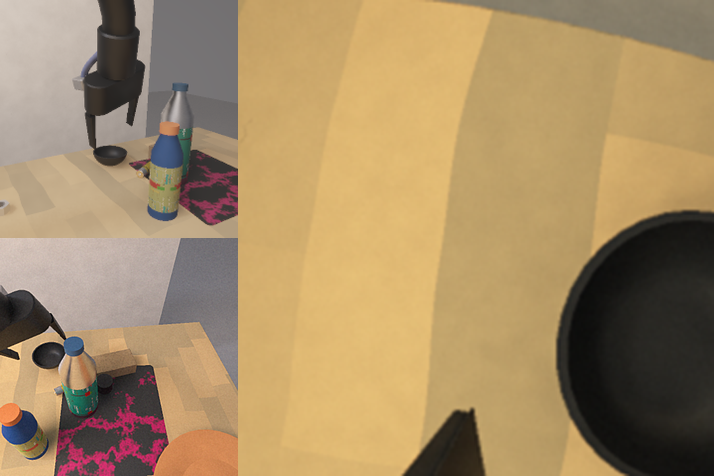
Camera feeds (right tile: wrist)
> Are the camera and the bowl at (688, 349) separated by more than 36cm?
No
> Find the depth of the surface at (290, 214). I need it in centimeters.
18.7cm
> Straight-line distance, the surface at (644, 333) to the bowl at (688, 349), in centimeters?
1.6cm
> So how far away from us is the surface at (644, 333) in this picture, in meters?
0.176m
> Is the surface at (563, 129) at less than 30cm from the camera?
Yes
